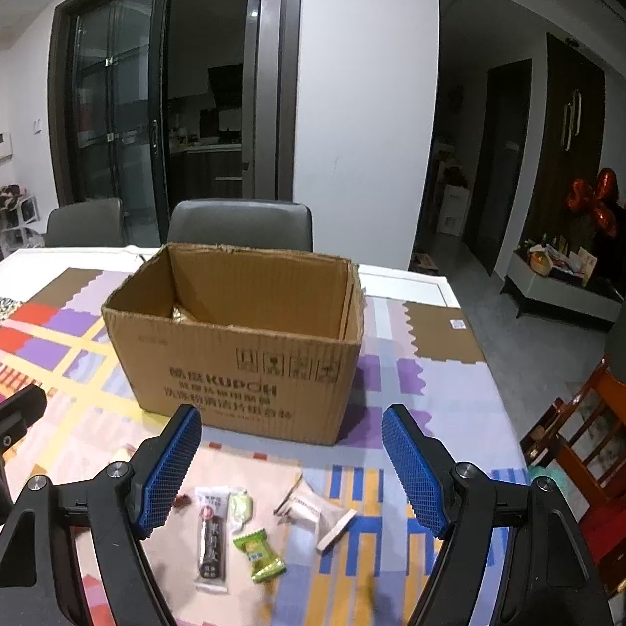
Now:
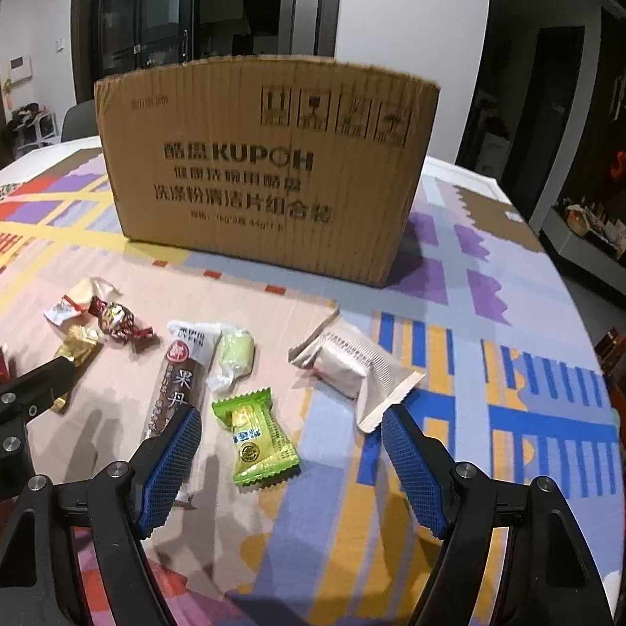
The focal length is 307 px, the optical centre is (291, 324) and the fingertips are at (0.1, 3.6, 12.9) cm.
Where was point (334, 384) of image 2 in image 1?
[301, 524]
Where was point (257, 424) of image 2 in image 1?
[260, 549]
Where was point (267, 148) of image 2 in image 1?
[244, 382]
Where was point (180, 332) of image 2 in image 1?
[205, 499]
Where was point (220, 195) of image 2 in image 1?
[214, 401]
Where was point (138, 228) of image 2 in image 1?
[152, 406]
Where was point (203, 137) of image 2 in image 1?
[198, 370]
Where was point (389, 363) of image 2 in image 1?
[332, 510]
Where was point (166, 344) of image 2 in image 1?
[197, 506]
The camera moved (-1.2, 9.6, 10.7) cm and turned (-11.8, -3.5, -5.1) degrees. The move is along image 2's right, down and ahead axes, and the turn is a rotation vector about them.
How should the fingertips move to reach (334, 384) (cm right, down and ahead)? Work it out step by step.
Match in image 1: (301, 524)
Lens distortion: too large to triangulate
Estimated depth ~ 15.9 cm
Right of the camera = (x - centre x) * depth / focal length = (334 - 291) * 15.9 / 307 = 2.2 cm
Down from the camera = (y - centre y) * depth / focal length = (384 - 324) * 15.9 / 307 = 3.1 cm
From the fingertips = (right, down, depth) - fingertips = (2.2, 3.1, 15.9) - (0.1, 3.6, 12.9) = (2.1, -0.5, 3.0) cm
Would closing now pinch that exact spot? no
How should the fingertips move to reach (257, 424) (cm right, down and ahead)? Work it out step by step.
Match in image 1: (260, 549)
Lens distortion: too large to triangulate
Estimated depth ~ 13.8 cm
Right of the camera ~ -1.6 cm
Down from the camera ~ 4.7 cm
From the fingertips = (right, down, depth) - fingertips = (-1.6, 4.7, 13.8) - (0.1, 3.6, 12.9) = (-1.7, 1.1, 0.9) cm
Would closing now pinch that exact spot? maybe
